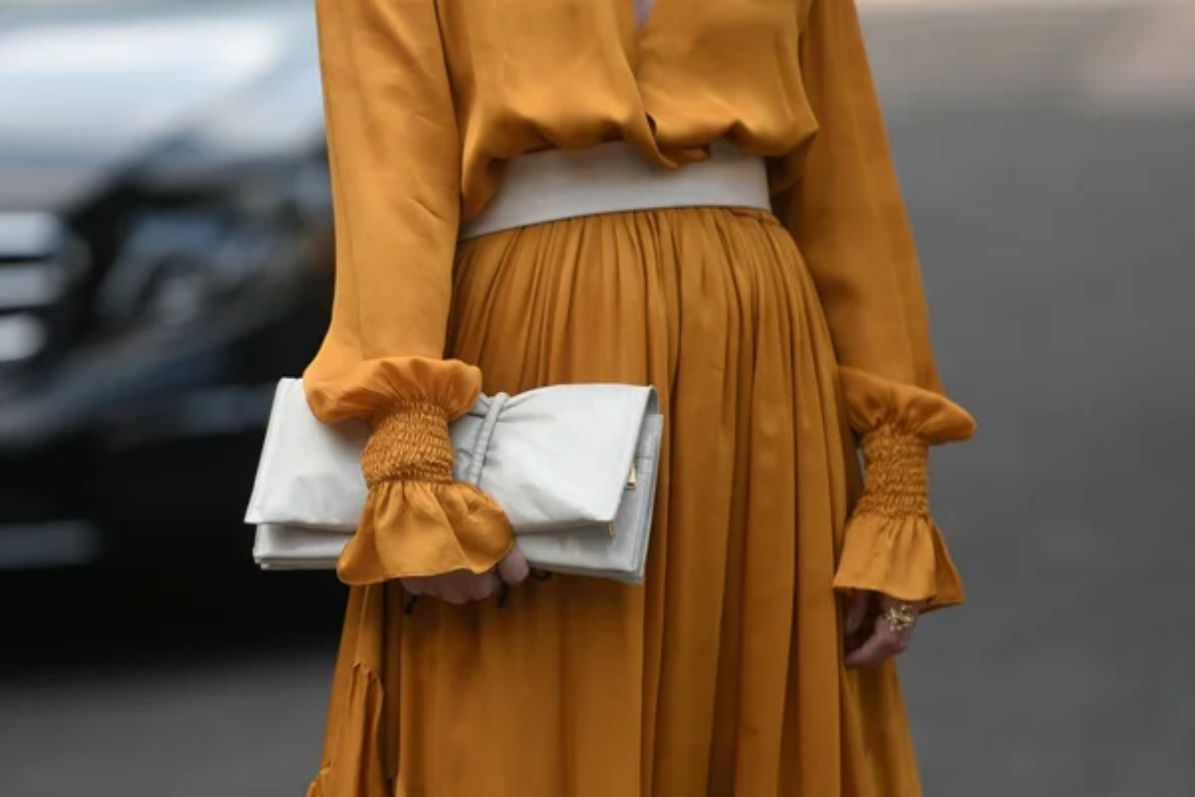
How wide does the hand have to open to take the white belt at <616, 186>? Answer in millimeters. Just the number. 53
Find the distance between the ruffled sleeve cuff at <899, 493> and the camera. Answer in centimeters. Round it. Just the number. 197
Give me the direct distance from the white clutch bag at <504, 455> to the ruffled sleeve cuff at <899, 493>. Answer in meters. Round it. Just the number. 0.37
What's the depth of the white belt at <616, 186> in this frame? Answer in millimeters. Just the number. 1881
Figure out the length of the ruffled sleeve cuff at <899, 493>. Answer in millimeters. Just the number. 172
